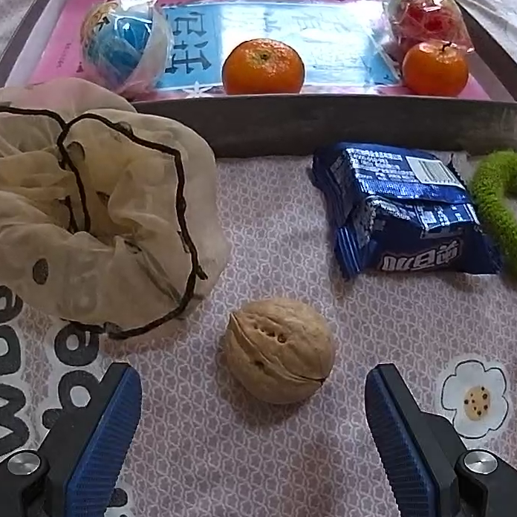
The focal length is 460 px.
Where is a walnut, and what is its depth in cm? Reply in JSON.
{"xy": [278, 351], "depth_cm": 13.0}
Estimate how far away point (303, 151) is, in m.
0.215
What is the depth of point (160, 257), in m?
0.145
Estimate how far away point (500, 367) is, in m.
0.155
